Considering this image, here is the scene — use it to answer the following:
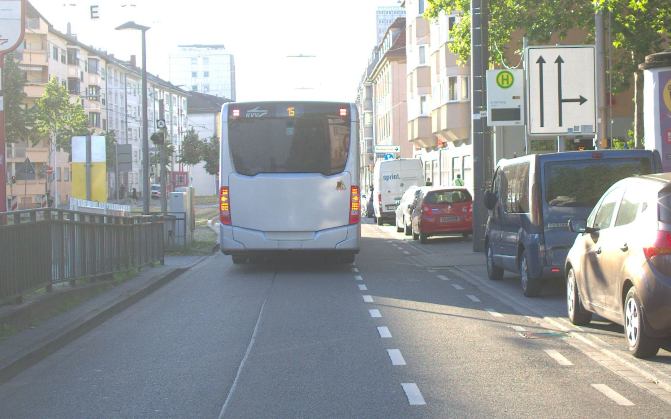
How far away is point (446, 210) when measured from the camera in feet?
106

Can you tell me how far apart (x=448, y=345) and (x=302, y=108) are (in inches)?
397

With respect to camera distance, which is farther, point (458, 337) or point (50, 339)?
point (458, 337)

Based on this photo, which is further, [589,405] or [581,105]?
[581,105]

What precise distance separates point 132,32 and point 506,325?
11.8 metres

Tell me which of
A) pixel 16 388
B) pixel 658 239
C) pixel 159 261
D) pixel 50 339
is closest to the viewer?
pixel 16 388

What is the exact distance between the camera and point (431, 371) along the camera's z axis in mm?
10363

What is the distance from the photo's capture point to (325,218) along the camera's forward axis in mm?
21589

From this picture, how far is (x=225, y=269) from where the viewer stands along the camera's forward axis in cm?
2305

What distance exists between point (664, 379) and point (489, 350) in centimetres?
222

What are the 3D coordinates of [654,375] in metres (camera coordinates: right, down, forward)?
(2.58, 1.34, 10.03)

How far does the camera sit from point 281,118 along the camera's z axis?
21584 mm

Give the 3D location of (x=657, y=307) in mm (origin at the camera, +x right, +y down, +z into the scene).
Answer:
(2711, 820, 10445)

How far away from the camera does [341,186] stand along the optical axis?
850 inches

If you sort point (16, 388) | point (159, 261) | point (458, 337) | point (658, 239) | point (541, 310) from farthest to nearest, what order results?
point (159, 261) > point (541, 310) > point (458, 337) > point (658, 239) > point (16, 388)

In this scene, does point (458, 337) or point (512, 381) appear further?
point (458, 337)

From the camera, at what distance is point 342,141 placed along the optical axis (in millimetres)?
21564

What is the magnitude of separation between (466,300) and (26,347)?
7.59m

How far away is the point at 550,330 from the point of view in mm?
13371

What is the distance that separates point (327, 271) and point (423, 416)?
14397 millimetres

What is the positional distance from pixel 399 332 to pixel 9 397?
206 inches

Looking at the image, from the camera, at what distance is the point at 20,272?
12.2m

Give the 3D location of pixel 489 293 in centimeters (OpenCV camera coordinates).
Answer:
(226, 122, 1817)
